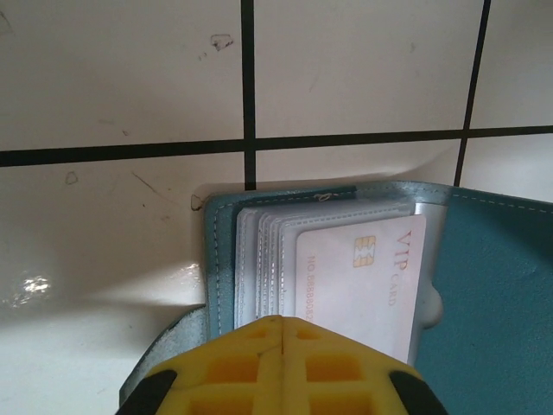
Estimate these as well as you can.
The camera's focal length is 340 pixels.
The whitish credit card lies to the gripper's right.
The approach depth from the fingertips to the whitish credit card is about 3.3 cm.
